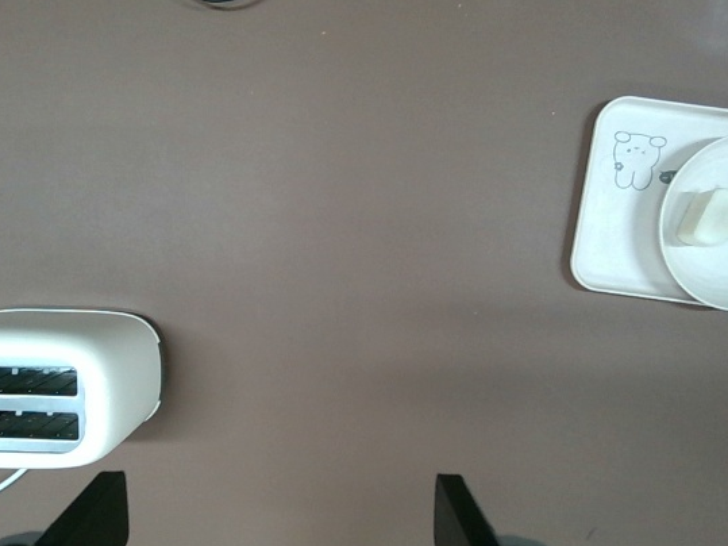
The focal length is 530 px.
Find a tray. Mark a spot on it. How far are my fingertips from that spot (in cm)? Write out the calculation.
Where the fingertips would meet: pixel (280, 505), depth ~ 16.4 cm
Tray: pixel (612, 235), depth ~ 60.6 cm
Ahead = object depth - fingertip depth = 60.6 - 16.4 = 44.2 cm
Right of the fingertips ~ 35.9 cm
Down from the fingertips ~ -14.5 cm
Total distance = sqrt(ahead**2 + right**2 + down**2) = sqrt(44.2**2 + 35.9**2 + (-14.5)**2) = 58.8 cm
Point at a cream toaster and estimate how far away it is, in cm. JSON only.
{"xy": [19, 398], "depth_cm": 49.7}
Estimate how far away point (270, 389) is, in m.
0.634
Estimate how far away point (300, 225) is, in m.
0.612
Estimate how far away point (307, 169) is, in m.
0.605
